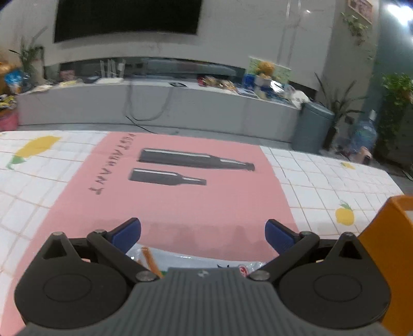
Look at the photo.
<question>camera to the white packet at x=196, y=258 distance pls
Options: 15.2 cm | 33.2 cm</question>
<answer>15.2 cm</answer>
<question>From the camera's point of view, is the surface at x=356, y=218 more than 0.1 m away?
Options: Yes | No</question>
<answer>Yes</answer>
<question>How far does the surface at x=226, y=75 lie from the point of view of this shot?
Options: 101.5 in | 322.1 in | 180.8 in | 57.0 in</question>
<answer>57.0 in</answer>
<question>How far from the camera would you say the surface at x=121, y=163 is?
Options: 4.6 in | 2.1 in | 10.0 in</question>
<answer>10.0 in</answer>
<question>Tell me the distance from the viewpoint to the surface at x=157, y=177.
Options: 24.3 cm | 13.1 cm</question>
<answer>24.3 cm</answer>
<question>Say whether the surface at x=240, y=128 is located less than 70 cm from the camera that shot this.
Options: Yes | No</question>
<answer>No</answer>
